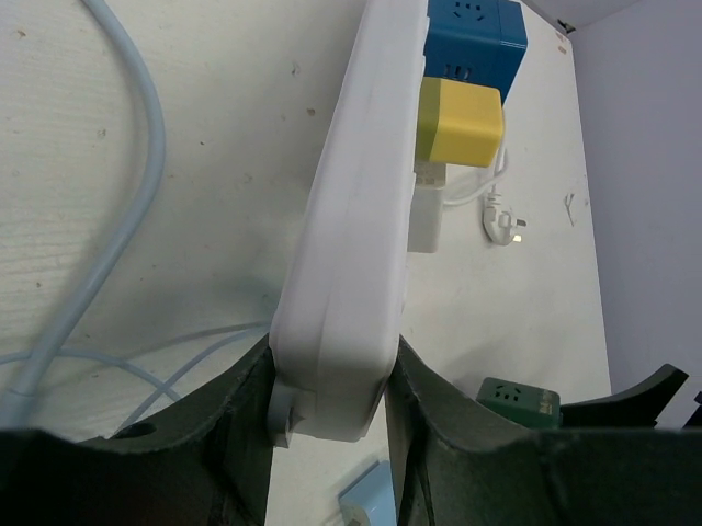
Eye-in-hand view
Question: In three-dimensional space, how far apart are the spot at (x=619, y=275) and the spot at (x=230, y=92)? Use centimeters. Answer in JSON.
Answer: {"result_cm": 66.5}

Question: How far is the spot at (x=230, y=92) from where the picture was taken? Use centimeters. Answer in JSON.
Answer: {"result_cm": 23.8}

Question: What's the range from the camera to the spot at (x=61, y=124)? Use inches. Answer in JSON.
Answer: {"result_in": 7.1}

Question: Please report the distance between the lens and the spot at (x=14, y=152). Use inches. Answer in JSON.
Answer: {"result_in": 6.7}

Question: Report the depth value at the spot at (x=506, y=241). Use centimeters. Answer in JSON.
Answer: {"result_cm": 42.9}

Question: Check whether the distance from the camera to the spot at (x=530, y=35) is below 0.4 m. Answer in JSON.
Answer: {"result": false}

